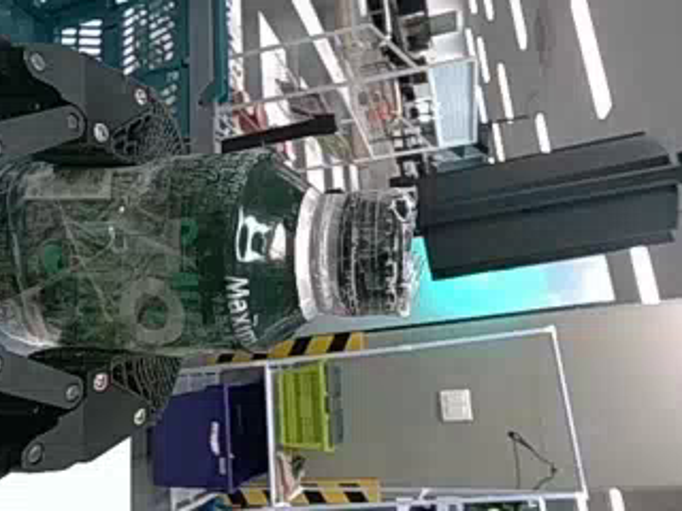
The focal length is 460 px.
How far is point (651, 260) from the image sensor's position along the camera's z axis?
322.0 cm

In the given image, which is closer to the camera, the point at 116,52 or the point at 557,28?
the point at 116,52

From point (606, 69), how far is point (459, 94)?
276.9 centimetres

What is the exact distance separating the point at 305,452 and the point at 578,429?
115.6cm

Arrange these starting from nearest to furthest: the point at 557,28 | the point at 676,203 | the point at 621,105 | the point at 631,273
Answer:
the point at 676,203 < the point at 631,273 < the point at 621,105 < the point at 557,28

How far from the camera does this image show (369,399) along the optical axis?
6.727 ft

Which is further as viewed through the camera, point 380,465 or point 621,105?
point 621,105

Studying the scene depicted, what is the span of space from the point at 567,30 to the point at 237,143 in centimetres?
432.4

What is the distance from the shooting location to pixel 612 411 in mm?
1780

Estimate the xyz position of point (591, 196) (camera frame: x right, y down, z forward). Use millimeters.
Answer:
(687, -161, 1249)

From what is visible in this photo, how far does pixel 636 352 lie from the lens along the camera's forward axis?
1790 millimetres

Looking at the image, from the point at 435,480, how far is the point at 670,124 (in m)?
2.759

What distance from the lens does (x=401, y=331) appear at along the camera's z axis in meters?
2.075

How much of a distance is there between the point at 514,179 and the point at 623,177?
27.8 cm

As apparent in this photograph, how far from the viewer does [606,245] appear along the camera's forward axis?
4.382 feet

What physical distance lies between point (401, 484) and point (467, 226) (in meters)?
1.214

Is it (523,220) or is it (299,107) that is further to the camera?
(299,107)

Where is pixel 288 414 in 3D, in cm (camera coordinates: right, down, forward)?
(-20.5, 62.4, 182.1)

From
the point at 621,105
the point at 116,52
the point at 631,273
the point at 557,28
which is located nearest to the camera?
the point at 116,52

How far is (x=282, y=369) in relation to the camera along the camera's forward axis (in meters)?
1.882

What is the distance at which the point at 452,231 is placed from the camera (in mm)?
1369

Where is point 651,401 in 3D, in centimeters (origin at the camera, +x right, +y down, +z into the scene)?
(119.7, 56.4, 175.0)

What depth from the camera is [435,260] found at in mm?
1423
